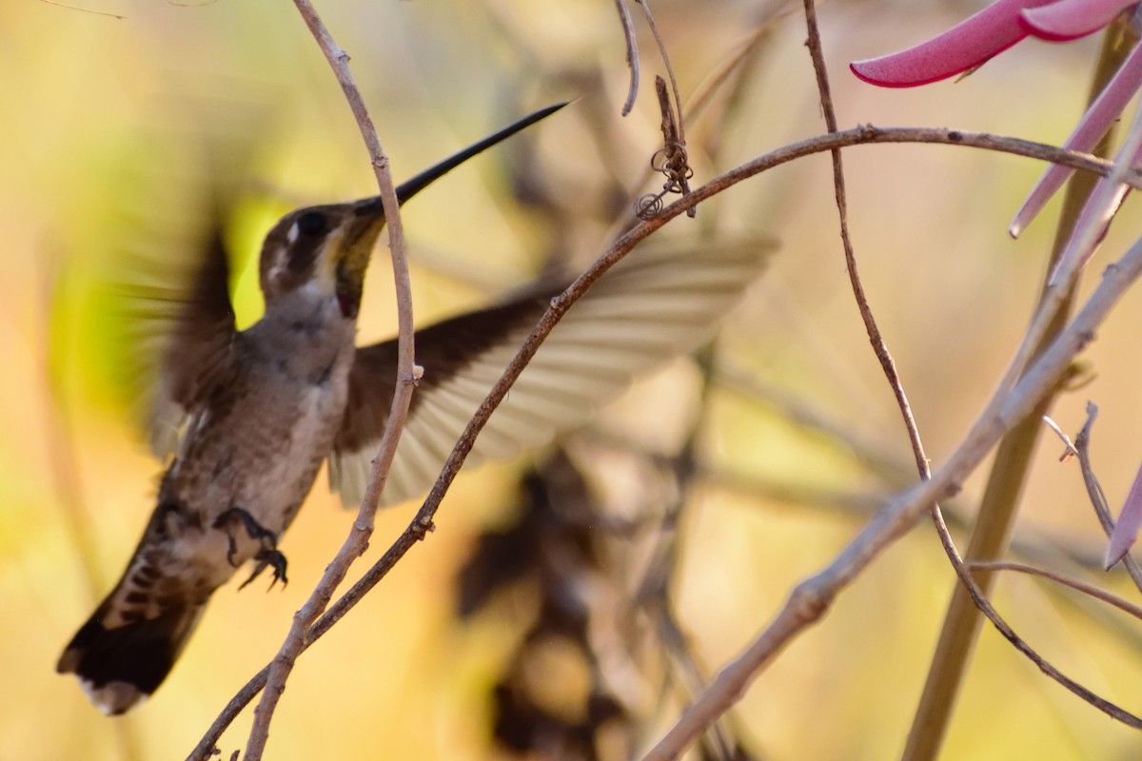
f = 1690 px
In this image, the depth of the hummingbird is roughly 23.9 cm.
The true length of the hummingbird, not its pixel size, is 11.5 cm.
